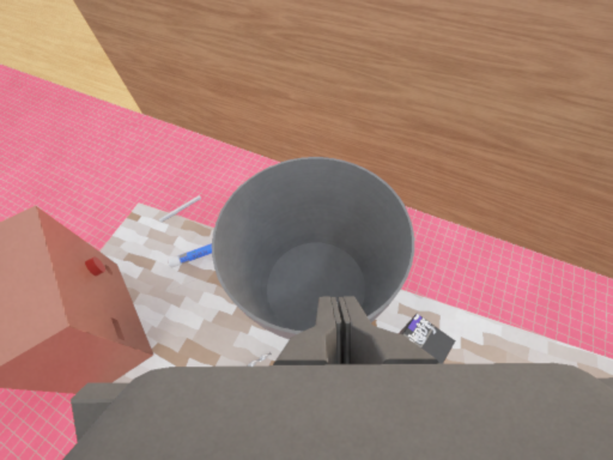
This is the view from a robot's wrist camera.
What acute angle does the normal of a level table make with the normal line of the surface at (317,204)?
79°
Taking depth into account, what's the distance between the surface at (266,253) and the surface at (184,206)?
143 mm
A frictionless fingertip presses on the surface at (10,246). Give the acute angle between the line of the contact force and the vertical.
0°
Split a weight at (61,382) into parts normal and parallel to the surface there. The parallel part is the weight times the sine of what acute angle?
90°
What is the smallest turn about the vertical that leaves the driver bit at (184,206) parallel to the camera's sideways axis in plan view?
38°
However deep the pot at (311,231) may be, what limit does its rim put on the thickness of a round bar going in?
148 mm
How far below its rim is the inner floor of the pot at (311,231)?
116 mm
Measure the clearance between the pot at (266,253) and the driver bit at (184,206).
134 mm
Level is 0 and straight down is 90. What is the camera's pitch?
59°
